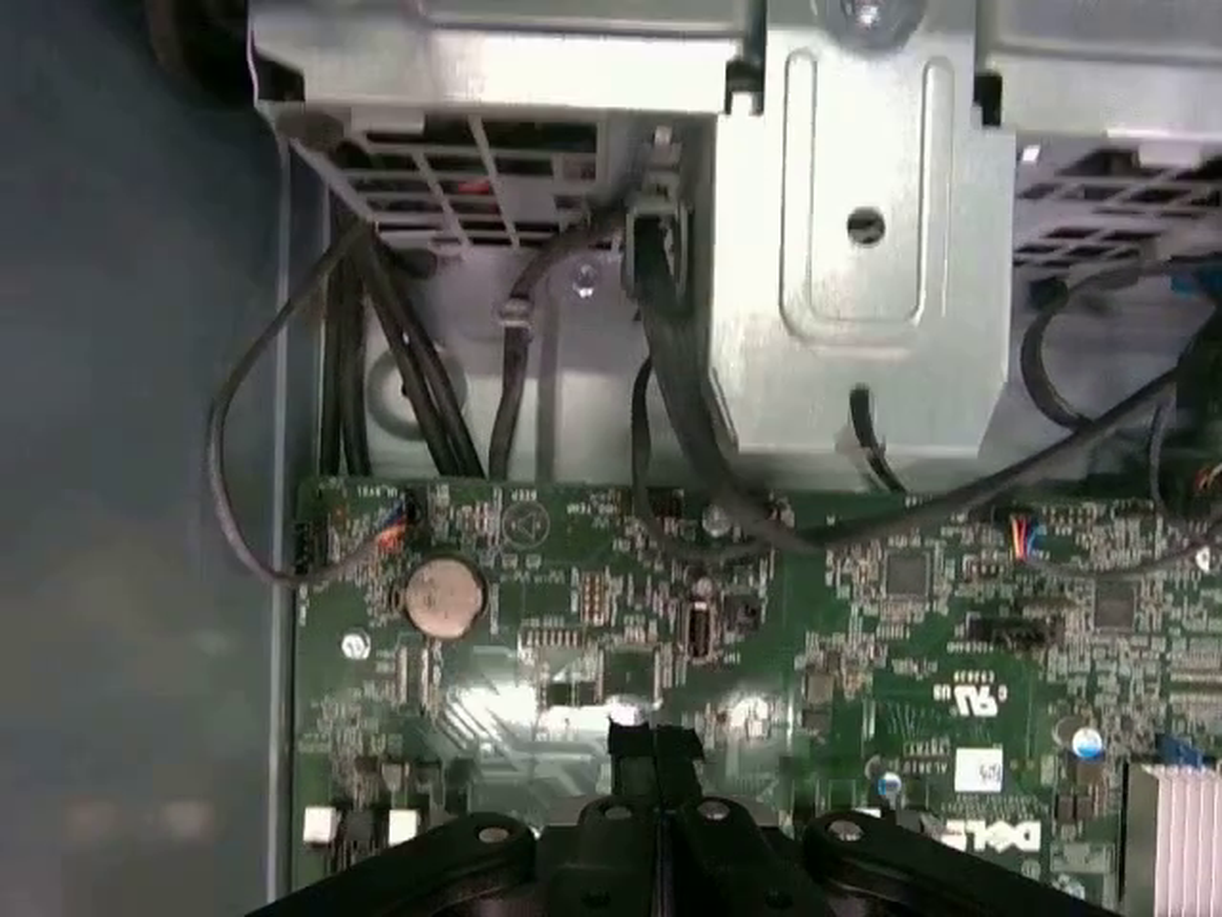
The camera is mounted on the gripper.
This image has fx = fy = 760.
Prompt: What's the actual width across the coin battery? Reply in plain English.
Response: The coin battery: about 2.0 centimetres.

